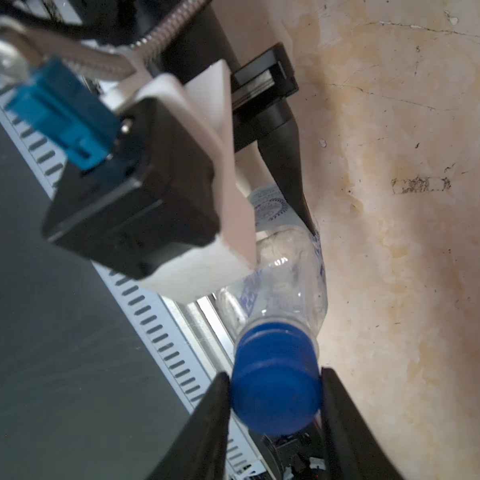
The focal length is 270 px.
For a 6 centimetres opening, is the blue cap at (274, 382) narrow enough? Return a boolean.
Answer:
true
